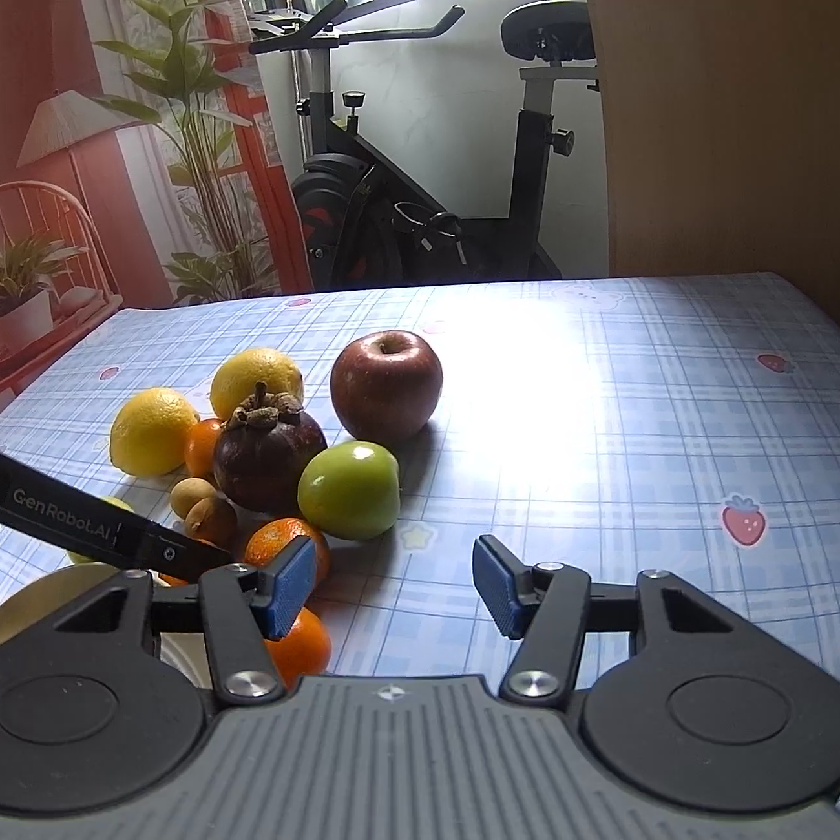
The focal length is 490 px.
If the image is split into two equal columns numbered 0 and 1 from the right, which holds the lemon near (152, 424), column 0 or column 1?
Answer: column 1
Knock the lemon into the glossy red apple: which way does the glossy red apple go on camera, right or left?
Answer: right
